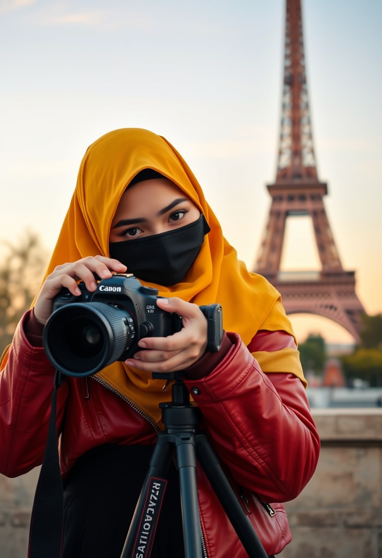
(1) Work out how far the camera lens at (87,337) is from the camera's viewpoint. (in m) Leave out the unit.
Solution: 1.086
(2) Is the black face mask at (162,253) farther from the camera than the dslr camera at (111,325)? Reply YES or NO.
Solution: YES.
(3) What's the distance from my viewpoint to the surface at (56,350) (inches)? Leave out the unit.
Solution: 42.2
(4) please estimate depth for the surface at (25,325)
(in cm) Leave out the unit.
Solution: 120.4
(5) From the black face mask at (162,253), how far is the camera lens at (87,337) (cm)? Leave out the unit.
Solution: 24.3
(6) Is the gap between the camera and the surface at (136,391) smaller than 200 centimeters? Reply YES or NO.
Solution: YES.
